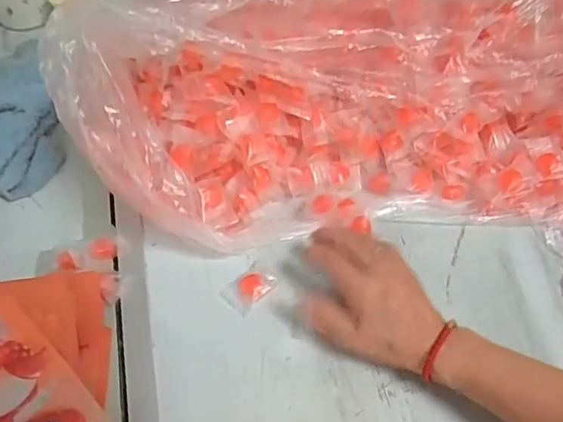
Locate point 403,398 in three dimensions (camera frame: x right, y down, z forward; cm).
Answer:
(10.2, 15.6, 38.7)

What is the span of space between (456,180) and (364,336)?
8.14 inches

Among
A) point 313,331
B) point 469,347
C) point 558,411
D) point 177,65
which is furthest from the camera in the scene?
point 177,65

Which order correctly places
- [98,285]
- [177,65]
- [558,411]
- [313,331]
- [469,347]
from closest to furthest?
[558,411] → [469,347] → [313,331] → [98,285] → [177,65]

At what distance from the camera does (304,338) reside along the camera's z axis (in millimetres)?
422

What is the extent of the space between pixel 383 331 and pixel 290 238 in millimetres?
146

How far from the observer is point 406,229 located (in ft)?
1.573

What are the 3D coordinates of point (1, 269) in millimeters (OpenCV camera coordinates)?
(-271, 61, 513)

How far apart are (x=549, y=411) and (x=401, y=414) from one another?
119mm

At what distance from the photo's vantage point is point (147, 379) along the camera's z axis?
42.0cm

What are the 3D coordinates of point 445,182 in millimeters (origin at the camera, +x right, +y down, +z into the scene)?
(168, -28, 494)

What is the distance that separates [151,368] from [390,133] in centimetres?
32.0

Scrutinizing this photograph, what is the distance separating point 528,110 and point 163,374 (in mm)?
435

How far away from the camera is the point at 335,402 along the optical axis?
390 millimetres

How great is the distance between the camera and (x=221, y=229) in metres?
0.470

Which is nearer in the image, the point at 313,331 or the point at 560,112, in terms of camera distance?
the point at 313,331

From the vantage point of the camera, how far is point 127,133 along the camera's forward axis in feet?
1.403

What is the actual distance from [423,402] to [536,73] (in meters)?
0.311

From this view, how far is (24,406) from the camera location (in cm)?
37.7

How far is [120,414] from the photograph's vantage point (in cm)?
40.8

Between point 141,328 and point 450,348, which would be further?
point 141,328

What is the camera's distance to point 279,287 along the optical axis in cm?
44.9
